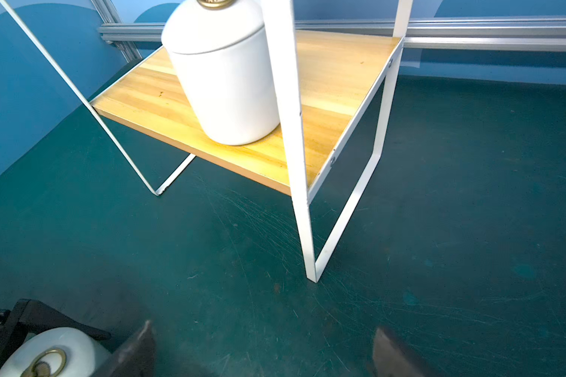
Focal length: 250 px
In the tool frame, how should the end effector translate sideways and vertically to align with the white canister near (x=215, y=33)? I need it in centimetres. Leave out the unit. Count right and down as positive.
[-2.7, -10.6]
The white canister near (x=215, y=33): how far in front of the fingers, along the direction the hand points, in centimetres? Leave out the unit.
11.3
